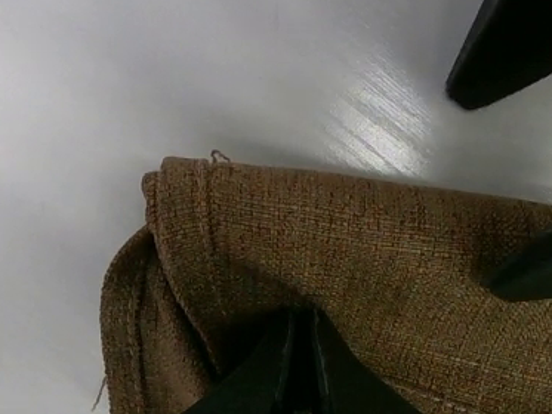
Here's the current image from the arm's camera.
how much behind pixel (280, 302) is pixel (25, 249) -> about 2.2 cm
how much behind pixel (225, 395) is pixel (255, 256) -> about 3.9 cm
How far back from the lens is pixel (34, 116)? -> about 15.2 cm
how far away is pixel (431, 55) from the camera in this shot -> about 14.6 cm
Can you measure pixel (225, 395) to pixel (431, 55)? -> about 9.9 cm
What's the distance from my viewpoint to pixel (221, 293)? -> about 13.3 cm
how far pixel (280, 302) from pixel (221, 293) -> about 1.4 cm
